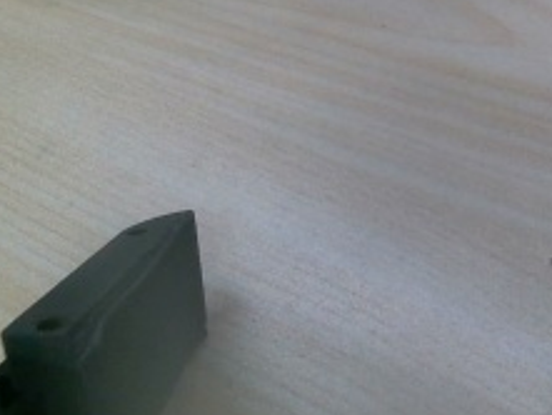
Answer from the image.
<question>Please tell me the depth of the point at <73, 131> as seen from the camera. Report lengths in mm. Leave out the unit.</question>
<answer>134</answer>
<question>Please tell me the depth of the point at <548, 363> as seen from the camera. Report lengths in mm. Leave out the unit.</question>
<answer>91</answer>
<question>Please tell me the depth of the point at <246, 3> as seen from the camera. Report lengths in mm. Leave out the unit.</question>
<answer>146</answer>
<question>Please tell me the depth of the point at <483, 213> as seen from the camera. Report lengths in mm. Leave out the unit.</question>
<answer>107</answer>
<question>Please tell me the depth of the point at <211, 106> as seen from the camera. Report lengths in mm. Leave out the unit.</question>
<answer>131</answer>
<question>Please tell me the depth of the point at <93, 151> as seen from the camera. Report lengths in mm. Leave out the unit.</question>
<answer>130</answer>
